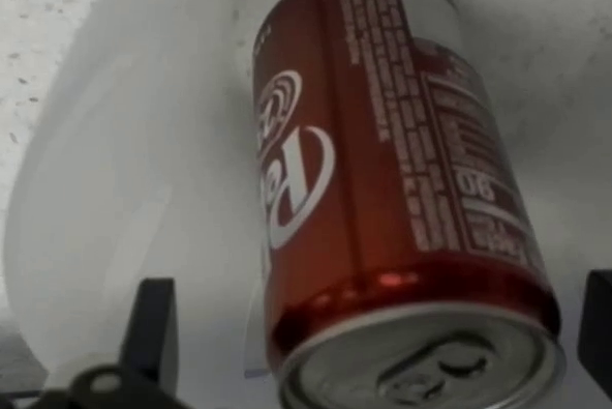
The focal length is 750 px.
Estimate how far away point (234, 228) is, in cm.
24.2
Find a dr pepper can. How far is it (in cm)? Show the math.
Location: (386, 144)
Endpoints: (264, 247), (509, 165)
Size in pixels = √((509 - 264)² + (247 - 165)²) = 258 px
True size ≈ 5.4 cm
Distance from the camera = focal length × true size / size in pixels = 750 × 5.4 / 258 = 15.7 cm
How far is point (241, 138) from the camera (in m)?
0.230
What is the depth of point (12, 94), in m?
0.223
